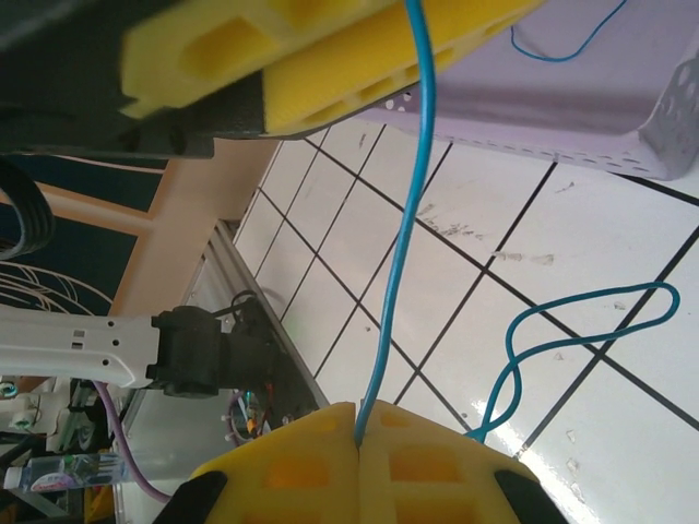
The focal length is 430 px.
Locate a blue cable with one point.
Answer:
(399, 251)

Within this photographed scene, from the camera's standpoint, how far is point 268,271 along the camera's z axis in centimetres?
57.7

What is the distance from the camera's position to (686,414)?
0.727 ft

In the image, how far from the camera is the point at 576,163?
0.282m

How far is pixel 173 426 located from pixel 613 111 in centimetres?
71.9

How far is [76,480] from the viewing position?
2.495 feet

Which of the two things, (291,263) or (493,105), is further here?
(291,263)

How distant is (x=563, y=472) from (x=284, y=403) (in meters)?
0.297

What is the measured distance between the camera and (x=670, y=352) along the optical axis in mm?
232

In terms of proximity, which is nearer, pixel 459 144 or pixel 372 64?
pixel 372 64

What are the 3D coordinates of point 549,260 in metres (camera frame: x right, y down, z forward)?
(0.137, -0.004, 0.293)

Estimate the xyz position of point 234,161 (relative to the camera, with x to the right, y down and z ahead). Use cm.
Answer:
(-18.5, -17.0, 69.5)

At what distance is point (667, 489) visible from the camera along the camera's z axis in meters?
0.221

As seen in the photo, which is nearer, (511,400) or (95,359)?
(511,400)

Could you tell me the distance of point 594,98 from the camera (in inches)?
11.41

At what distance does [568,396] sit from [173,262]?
2.134 feet

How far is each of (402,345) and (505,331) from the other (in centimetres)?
9.7

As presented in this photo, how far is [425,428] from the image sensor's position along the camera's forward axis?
0.077 meters
